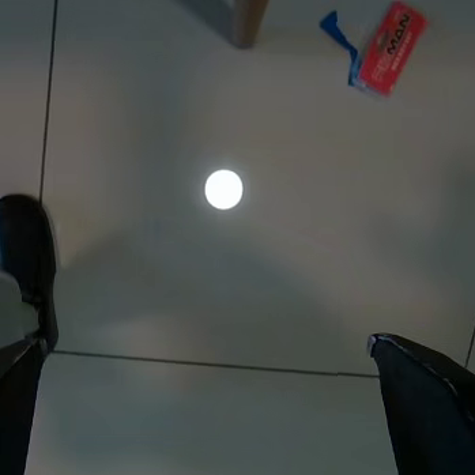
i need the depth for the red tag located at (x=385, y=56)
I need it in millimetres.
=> 628
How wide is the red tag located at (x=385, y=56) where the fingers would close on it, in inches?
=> 1.8
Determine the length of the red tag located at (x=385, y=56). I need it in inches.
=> 3.8
